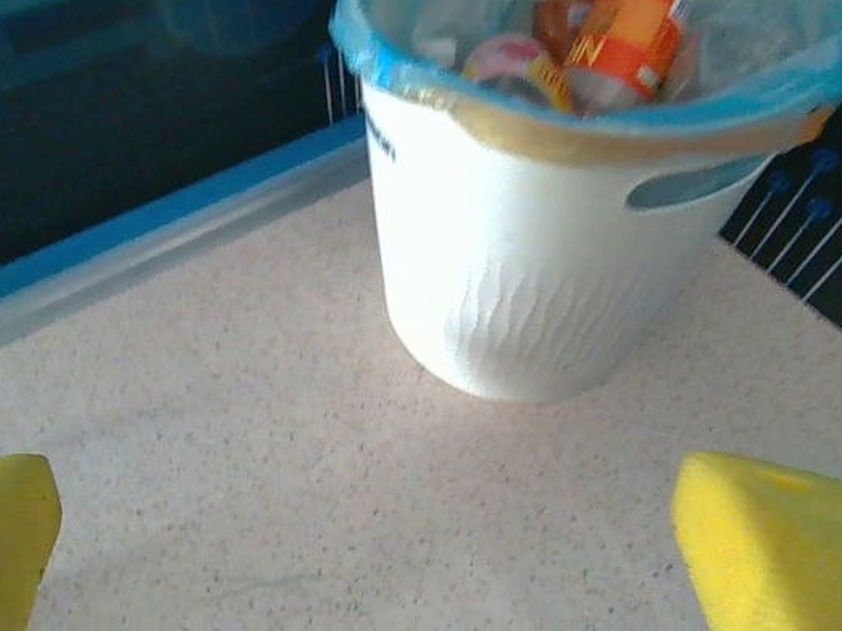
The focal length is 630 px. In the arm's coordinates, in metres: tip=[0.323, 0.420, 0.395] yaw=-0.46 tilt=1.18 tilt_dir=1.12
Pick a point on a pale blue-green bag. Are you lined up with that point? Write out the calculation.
Pale blue-green bag: at (366, 10)
Spot straight below the gripper: below the picture
Gap right in the picture ≈ 0.005 m
Gap up in the picture ≈ 0.287 m
Picture right, in the arm's axes = (cos(yaw), sin(yaw)) = (cos(-0.46), sin(-0.46)) = (0.896, -0.444)
Picture up, in the arm's axes = (-sin(yaw), cos(yaw)) = (0.444, 0.896)
Move = gap right * picture right + gap up * picture up = 0.005 * (0.896, -0.444) + 0.287 * (0.444, 0.896) = (0.132, 0.255) m
Target = tip + move = (0.323, 0.420) + (0.132, 0.255) = (0.455, 0.675) m
Length of the move = sqrt(0.132^2 + 0.255^2) = 0.287 m
Lined up (within 0.02 m)? 0.287 >= 0.02, so no
